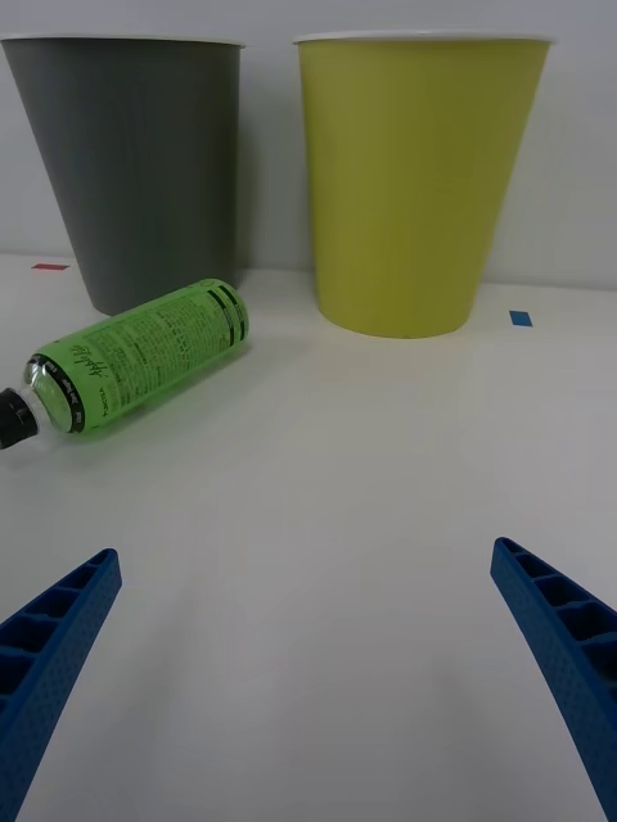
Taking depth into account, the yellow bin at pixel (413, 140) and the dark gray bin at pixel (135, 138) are 21.8 cm apart.
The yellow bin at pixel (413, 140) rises 22.4 cm from the table.
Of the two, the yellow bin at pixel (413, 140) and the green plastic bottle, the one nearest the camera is the green plastic bottle.
